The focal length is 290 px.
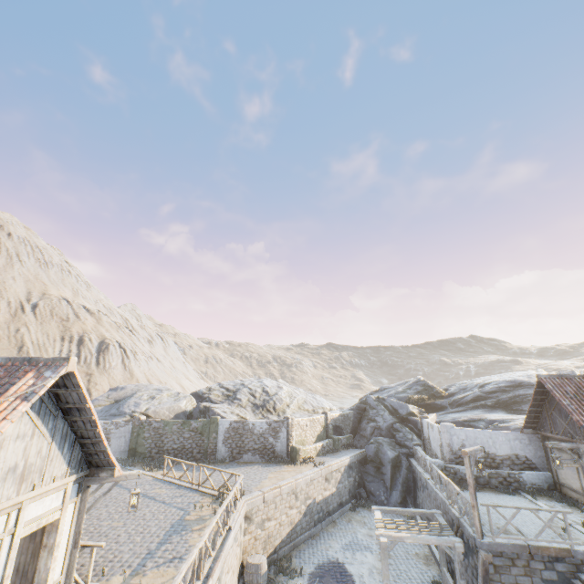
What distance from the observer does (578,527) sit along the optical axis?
1173 centimetres

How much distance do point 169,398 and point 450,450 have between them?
2405 cm

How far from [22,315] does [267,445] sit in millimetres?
51293

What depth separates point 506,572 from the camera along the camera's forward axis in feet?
34.4

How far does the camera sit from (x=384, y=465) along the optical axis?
943 inches

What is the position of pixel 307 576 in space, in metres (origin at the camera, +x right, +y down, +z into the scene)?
(0.73, 13.83, 14.21)

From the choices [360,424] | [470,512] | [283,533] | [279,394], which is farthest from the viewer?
[279,394]

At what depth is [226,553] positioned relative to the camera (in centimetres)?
1044

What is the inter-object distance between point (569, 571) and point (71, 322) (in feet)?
221

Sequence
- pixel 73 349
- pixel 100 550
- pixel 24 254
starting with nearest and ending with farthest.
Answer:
pixel 100 550
pixel 73 349
pixel 24 254

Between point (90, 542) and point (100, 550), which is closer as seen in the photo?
point (90, 542)

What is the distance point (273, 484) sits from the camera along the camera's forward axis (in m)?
17.3

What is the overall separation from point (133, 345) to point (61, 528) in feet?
191

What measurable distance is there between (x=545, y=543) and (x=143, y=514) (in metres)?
16.1

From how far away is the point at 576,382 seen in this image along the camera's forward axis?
47.0ft

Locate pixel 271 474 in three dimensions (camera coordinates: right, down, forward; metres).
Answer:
(-1.36, 12.06, 19.34)

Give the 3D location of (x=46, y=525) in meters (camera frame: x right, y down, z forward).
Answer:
(-6.35, 6.04, 7.56)

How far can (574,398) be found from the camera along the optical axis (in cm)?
1360

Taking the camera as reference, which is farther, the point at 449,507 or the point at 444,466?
the point at 444,466

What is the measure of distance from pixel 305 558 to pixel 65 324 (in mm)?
56732

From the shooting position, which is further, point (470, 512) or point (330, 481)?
point (330, 481)

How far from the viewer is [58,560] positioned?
7.61m

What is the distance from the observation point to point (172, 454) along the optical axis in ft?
75.1
